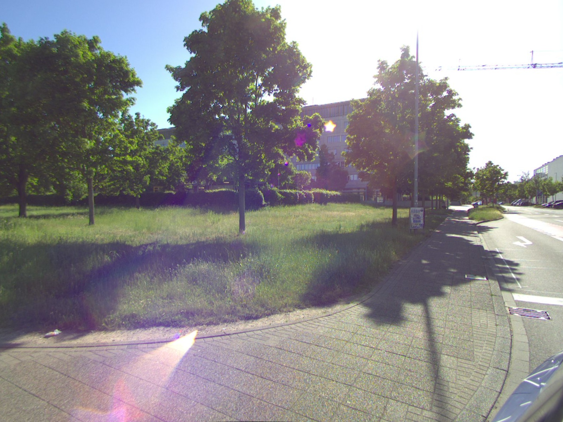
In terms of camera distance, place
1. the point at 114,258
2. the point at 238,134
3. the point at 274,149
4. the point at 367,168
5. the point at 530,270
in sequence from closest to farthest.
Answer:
1. the point at 114,258
2. the point at 530,270
3. the point at 238,134
4. the point at 274,149
5. the point at 367,168

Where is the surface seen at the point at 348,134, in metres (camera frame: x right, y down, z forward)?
(3.82, -4.26, 20.46)

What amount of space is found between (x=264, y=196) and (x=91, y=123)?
2415 cm

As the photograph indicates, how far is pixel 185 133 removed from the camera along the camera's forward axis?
12776 millimetres

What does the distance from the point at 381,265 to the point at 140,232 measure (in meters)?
9.98

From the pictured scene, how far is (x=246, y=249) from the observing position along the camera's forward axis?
8403mm

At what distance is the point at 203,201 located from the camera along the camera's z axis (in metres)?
39.6

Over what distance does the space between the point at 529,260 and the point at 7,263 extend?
12.2 meters

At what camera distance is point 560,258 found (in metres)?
10.3

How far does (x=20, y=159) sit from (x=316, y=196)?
40.1m

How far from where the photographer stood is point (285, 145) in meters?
15.4

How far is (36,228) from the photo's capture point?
1195 cm

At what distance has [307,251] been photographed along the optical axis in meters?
8.42

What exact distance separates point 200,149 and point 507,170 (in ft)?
194

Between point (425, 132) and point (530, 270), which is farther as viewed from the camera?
point (425, 132)

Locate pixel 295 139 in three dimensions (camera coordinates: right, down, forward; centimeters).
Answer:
(50, -255, 1304)

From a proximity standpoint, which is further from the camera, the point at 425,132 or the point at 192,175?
the point at 192,175

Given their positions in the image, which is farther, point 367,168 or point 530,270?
point 367,168

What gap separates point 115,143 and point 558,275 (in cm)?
1726

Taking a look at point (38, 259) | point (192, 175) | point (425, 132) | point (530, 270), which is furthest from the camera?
point (192, 175)

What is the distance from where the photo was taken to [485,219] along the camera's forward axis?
96.4 ft

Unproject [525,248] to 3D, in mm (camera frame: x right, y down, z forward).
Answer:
(8227, 1205, 12555)

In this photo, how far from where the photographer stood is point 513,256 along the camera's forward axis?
10.8 m
